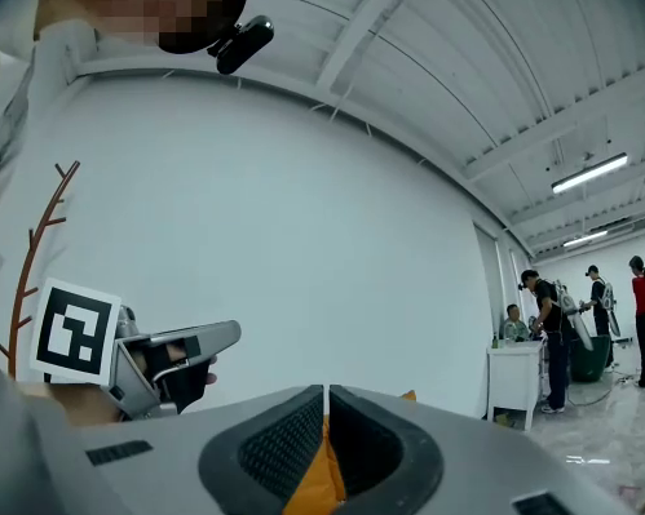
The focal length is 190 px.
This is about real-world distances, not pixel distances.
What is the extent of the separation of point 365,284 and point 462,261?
1.327 m

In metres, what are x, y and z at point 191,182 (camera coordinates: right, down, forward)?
(-0.620, -0.374, 0.829)

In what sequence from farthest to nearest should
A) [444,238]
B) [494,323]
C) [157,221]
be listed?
[494,323]
[444,238]
[157,221]

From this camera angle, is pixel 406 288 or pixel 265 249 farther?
pixel 406 288

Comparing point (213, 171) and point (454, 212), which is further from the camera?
point (454, 212)

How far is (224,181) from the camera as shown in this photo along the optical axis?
0.904 meters

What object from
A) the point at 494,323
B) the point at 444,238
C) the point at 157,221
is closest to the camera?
the point at 157,221

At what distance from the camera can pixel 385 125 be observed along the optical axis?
151.6 cm

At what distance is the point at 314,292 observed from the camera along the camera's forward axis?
0.919m

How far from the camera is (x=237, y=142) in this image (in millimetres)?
1015

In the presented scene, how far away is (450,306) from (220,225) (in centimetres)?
170.3

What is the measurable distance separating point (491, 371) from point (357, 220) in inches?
81.40

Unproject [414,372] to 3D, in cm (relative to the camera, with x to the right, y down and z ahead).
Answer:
(58.4, 71.3, 103.3)

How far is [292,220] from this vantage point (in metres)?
0.999

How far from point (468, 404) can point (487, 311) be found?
1054 mm

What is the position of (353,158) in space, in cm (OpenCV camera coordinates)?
(22.8, -75.2, 141.1)

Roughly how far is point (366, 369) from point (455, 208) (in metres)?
2.093

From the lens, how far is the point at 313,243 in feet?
3.305

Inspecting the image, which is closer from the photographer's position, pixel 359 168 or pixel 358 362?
pixel 358 362

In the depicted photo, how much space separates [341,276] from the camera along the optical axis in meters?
1.018

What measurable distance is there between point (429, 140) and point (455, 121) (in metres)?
0.326

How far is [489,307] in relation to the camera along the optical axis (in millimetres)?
1789

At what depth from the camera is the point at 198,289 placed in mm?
698
